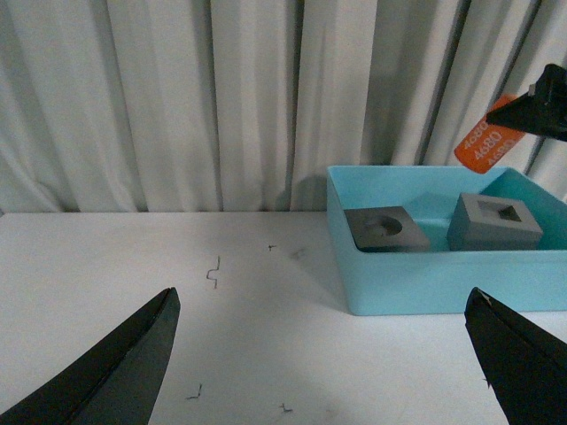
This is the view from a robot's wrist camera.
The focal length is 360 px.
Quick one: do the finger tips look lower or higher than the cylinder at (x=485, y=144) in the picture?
Lower
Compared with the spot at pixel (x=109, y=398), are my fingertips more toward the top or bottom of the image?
Top
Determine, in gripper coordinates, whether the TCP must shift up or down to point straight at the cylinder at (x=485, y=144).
Down
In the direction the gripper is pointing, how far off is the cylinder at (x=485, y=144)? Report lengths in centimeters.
24.5 centimeters
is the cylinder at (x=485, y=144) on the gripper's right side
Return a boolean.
True
